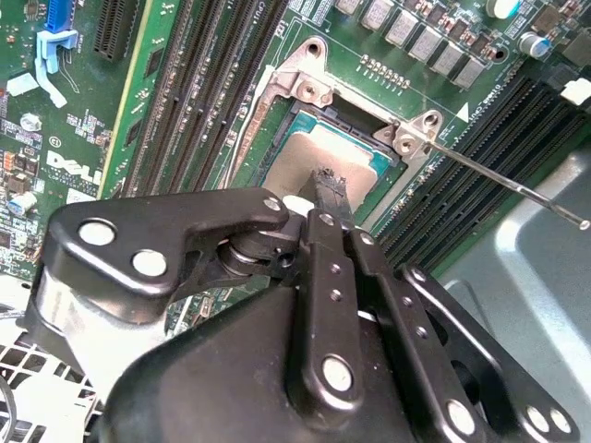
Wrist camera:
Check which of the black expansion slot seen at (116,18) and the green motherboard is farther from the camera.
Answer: The green motherboard
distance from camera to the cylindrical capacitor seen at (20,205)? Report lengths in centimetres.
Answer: 17cm
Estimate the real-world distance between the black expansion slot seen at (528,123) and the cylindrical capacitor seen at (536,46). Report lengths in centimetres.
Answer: 3cm
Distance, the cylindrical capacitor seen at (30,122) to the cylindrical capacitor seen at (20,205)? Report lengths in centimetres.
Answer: 4cm
